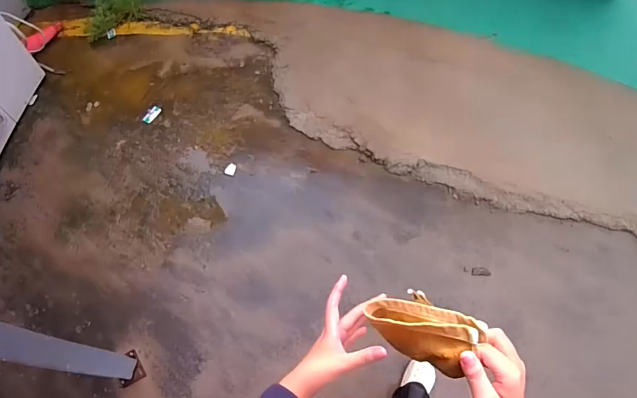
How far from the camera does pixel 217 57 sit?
194.4 cm

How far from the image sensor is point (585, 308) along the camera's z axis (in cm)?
133.9

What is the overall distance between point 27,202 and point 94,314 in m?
0.742

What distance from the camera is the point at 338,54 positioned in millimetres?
1872

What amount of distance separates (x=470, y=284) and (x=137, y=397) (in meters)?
1.283

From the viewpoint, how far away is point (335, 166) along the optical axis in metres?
1.650

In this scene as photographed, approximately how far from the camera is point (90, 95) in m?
1.869

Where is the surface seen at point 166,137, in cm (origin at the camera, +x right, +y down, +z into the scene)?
(-66.1, -27.8, 175.6)

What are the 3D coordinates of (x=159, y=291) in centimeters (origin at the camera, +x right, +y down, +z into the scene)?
(-59.5, 33.9, 148.0)

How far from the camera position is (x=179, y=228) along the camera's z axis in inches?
62.79

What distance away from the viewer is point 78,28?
2.110 m

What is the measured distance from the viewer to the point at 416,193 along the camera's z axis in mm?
1587

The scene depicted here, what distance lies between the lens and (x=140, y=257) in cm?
153.8

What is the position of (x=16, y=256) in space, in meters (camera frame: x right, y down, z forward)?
(-1.383, 0.237, 1.564)

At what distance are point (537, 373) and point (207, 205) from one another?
4.542ft
